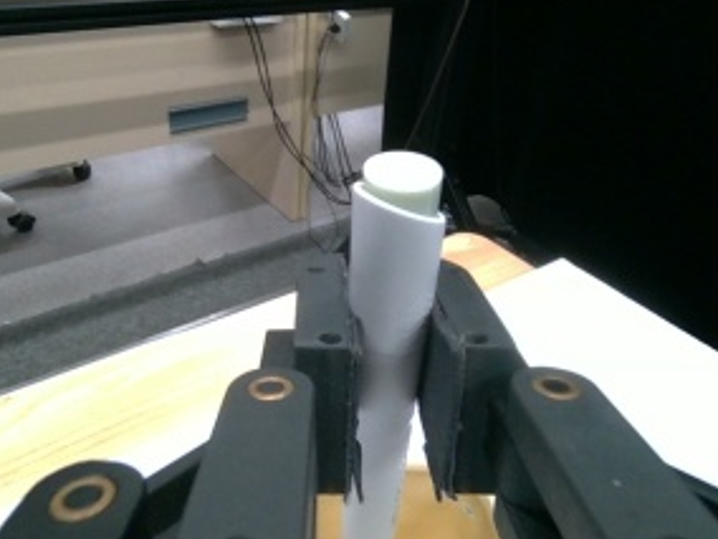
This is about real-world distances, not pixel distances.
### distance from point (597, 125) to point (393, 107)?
Roughly 470 mm

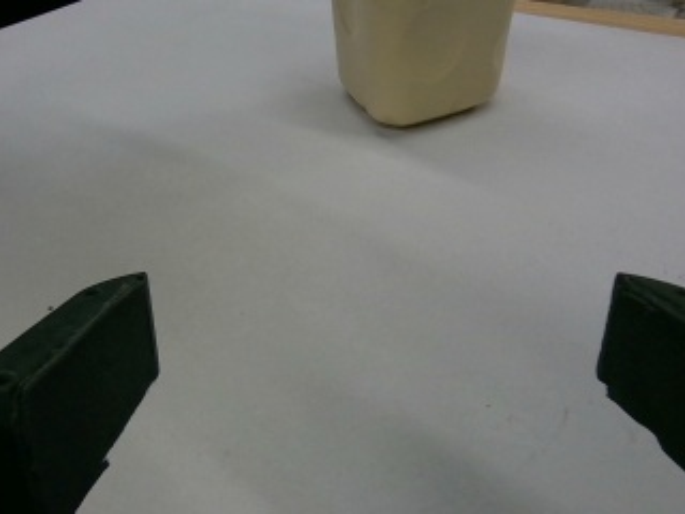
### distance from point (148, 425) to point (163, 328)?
Roughly 40 mm

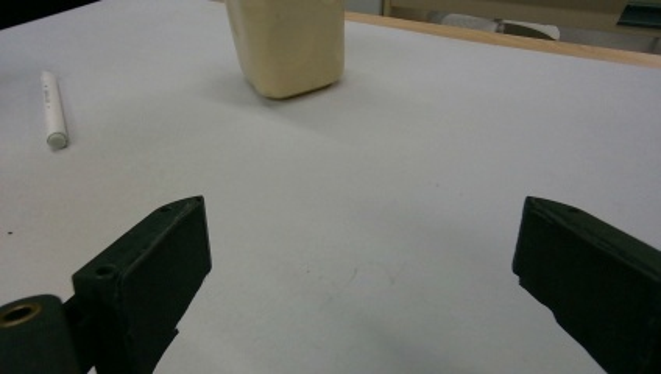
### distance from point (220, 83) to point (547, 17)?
Roughly 1295 mm

